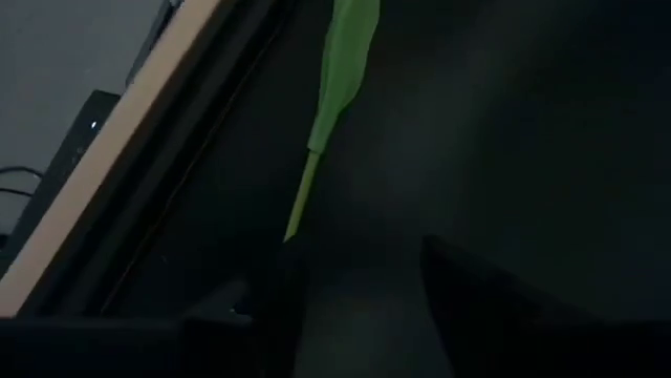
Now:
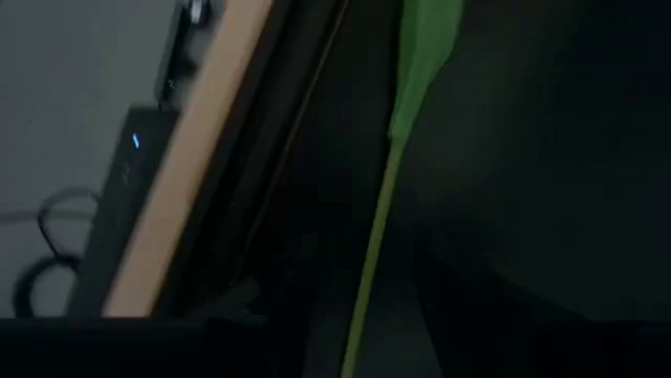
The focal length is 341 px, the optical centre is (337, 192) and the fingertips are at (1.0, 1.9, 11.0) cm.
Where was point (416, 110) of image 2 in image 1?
[330, 129]
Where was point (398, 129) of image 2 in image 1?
[315, 142]
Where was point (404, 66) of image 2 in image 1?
[323, 87]
